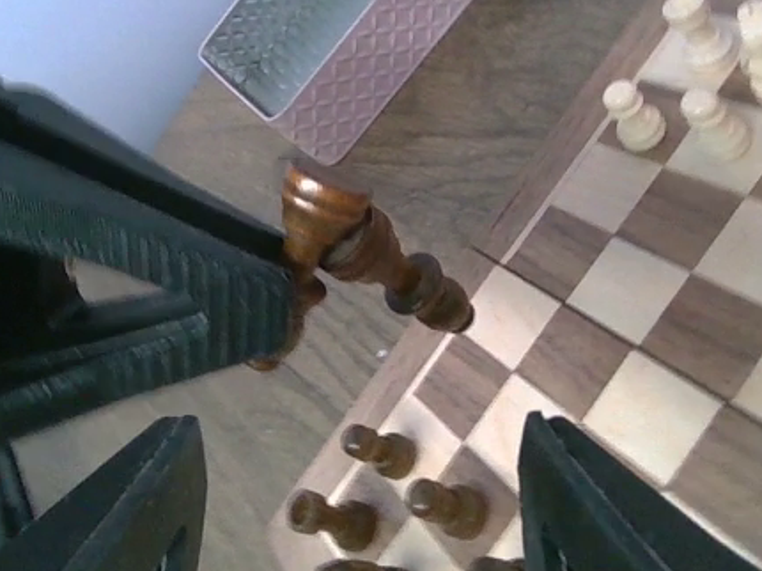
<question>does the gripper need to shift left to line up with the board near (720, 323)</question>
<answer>no</answer>
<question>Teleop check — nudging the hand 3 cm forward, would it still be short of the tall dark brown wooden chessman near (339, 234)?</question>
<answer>yes</answer>
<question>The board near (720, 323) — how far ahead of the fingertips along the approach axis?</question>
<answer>about 96 mm</answer>
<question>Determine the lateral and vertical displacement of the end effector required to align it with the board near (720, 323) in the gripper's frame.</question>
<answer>right by 105 mm and down by 43 mm</answer>
